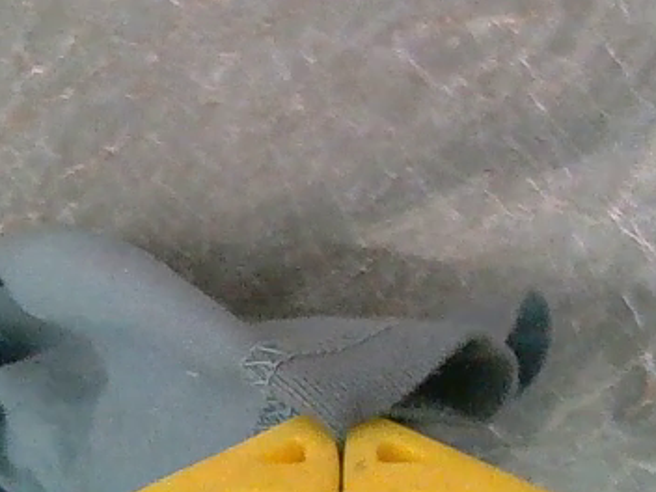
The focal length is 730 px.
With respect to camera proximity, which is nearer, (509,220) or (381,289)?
(509,220)

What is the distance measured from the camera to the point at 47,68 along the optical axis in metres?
0.35

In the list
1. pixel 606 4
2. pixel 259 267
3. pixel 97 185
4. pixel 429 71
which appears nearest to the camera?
pixel 606 4

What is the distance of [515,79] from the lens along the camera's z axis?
0.24 meters

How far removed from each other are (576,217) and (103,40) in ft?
0.75

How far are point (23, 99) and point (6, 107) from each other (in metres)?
0.01

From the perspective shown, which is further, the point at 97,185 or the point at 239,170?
the point at 97,185

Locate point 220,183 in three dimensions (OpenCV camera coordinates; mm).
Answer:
(-43, -26, 297)

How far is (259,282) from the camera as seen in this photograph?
28.6 cm

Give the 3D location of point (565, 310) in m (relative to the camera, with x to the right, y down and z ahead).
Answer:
(0.075, 0.020, 0.229)

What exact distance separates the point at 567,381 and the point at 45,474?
0.690ft

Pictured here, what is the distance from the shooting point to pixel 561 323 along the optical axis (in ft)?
0.75

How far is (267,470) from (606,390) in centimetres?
17.2

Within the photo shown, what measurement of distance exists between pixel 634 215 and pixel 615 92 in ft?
0.13

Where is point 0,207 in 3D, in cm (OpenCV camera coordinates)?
(-16.2, -1.9, 36.3)

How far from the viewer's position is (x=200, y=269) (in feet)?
0.99

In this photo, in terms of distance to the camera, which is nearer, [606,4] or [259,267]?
[606,4]

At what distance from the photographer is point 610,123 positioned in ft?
0.73

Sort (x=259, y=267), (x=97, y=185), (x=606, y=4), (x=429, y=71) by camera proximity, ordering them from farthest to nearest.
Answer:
(x=97, y=185) > (x=259, y=267) > (x=429, y=71) > (x=606, y=4)

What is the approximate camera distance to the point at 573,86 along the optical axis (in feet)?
0.75

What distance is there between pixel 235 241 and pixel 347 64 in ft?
0.27

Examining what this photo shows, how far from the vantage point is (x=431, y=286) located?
252 millimetres

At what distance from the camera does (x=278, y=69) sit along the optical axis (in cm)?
28.5
